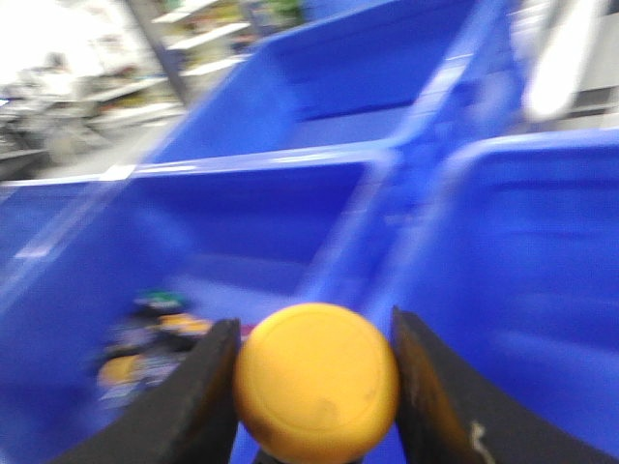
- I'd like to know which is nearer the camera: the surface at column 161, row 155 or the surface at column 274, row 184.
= surface at column 274, row 184
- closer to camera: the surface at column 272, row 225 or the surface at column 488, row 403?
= surface at column 488, row 403
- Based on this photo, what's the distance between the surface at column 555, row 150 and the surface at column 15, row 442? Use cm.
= 60.9
